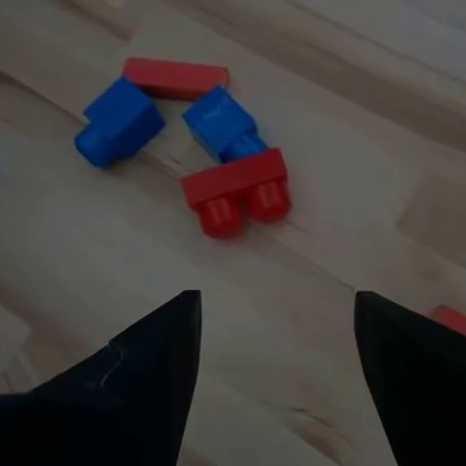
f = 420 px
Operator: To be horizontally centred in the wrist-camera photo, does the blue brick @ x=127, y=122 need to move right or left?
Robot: Right.
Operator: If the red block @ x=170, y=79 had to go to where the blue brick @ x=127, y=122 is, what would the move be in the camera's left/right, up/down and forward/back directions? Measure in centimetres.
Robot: Left by 2.4 cm, down by 3.7 cm, back by 2.3 cm.
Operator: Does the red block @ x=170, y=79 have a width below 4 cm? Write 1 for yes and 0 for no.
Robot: 1
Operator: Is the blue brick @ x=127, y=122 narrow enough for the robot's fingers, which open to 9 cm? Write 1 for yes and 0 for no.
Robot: 1
